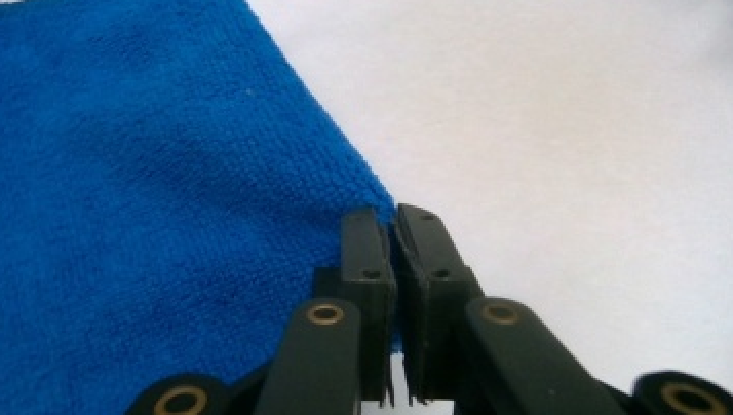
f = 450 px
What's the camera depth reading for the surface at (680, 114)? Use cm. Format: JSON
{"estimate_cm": 23.4}
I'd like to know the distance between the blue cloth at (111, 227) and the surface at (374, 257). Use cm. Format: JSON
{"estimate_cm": 8.7}
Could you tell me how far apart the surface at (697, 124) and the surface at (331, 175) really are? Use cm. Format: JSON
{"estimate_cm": 20.7}
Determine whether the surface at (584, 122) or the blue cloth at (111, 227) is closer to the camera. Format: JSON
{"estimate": "blue cloth at (111, 227)"}
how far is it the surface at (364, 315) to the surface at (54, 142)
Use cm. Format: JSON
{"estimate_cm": 12.7}
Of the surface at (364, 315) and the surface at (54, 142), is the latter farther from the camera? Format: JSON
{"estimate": true}
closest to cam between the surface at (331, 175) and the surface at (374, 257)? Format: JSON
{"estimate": "surface at (374, 257)"}
